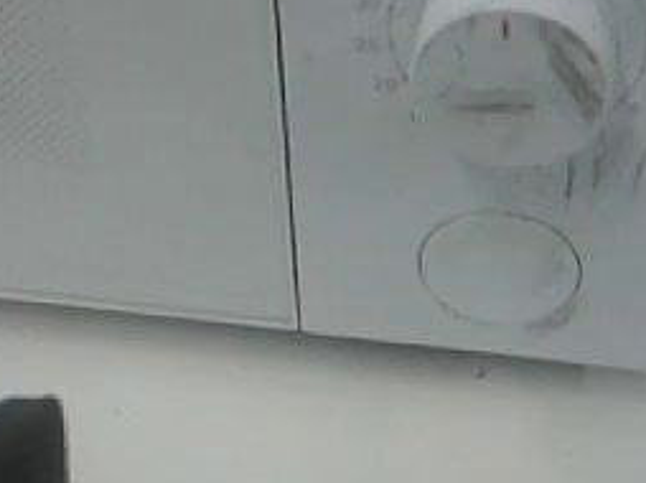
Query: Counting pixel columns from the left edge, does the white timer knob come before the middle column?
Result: no
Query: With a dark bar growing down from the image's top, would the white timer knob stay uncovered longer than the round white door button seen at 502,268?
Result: no
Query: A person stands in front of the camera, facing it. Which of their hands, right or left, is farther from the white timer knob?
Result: right
